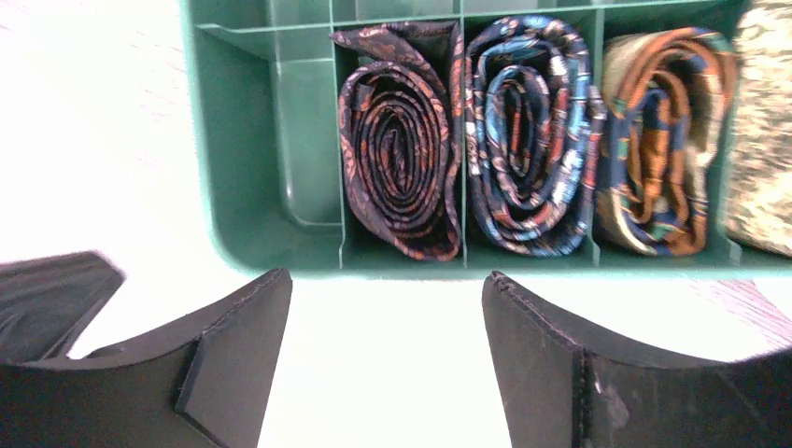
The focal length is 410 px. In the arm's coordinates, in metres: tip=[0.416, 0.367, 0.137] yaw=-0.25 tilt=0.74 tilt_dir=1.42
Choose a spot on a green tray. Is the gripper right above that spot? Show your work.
Green tray: at (280, 233)
Going straight down, the gripper lands at: (393, 251)
Offset right in the image ≈ -0.073 m
Offset up in the image ≈ 0.001 m
Image right, in the arm's axes = (cos(yaw), sin(yaw)) = (cos(-0.25), sin(-0.25)) = (0.969, -0.247)
Image up, in the arm's axes = (-sin(yaw), cos(yaw)) = (0.247, 0.969)
Move = offset right * image right + offset up * image up = -0.073 * (0.969, -0.247) + 0.001 * (0.247, 0.969) = (-0.070, 0.019) m
Goal = tip + move = (0.416, 0.367) + (-0.070, 0.019) = (0.346, 0.386) m
Length of the move = sqrt((-0.070)^2 + 0.019^2) = 0.073 m
Lined up (within 0.02 m)? 0.073 >= 0.02, so no
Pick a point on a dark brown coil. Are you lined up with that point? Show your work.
Dark brown coil: at (402, 149)
Going straight down, the gripper lands at: (393, 251)
Offset right in the image ≈ 0.004 m
Offset up in the image ≈ 0.050 m
Image right, in the arm's axes = (cos(yaw), sin(yaw)) = (cos(-0.25), sin(-0.25)) = (0.969, -0.247)
Image up, in the arm's axes = (-sin(yaw), cos(yaw)) = (0.247, 0.969)
Move = offset right * image right + offset up * image up = 0.004 * (0.969, -0.247) + 0.050 * (0.247, 0.969) = (0.016, 0.047) m
Goal = tip + move = (0.416, 0.367) + (0.016, 0.047) = (0.432, 0.414) m
Length of the move = sqrt(0.016^2 + 0.047^2) = 0.050 m
Lined up (within 0.02 m)? 0.050 >= 0.02, so no
